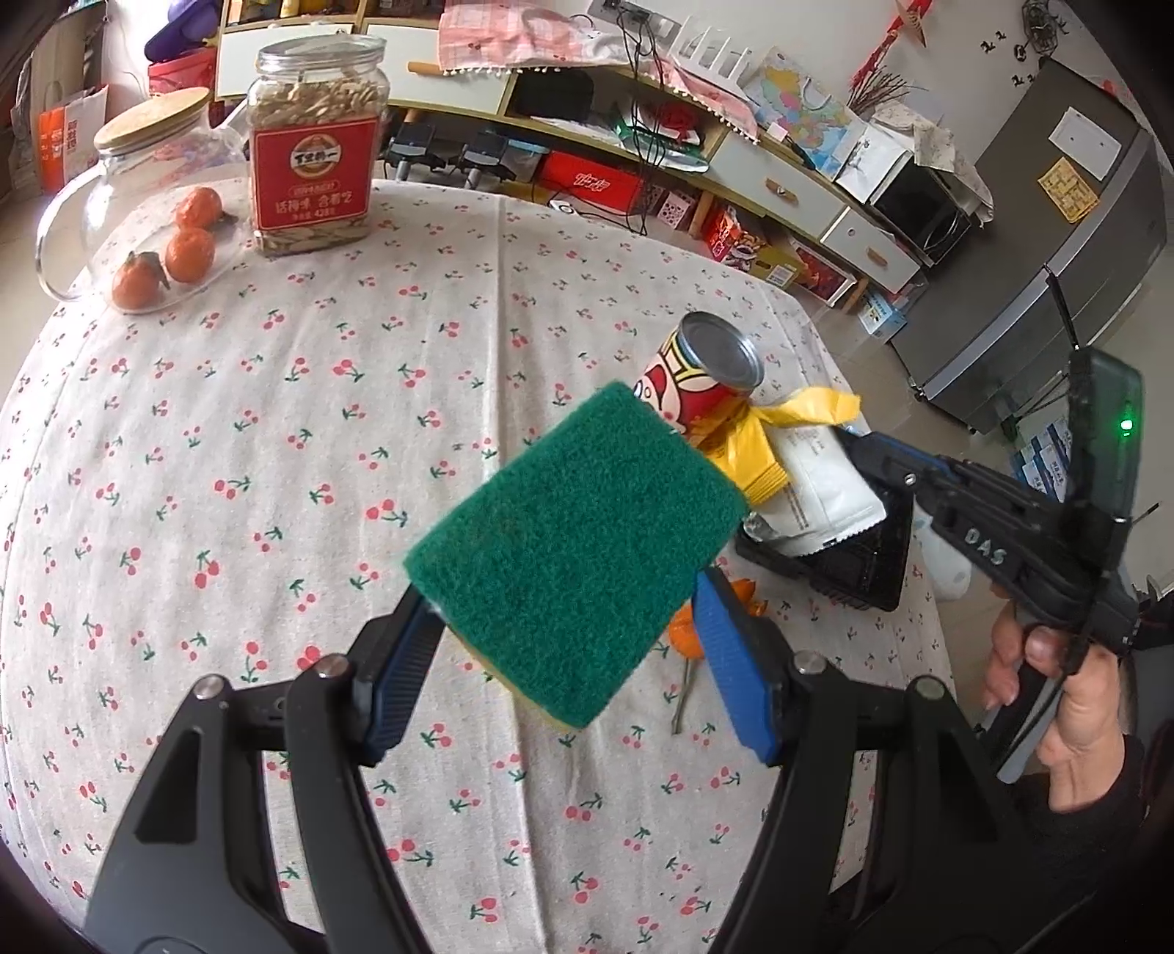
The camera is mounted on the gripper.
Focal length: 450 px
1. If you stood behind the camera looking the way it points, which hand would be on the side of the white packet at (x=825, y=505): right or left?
right
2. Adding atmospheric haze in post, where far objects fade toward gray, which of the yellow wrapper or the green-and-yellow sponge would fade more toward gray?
the yellow wrapper
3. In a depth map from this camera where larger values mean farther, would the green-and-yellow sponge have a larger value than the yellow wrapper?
no
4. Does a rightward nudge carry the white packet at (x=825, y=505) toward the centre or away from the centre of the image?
away from the centre
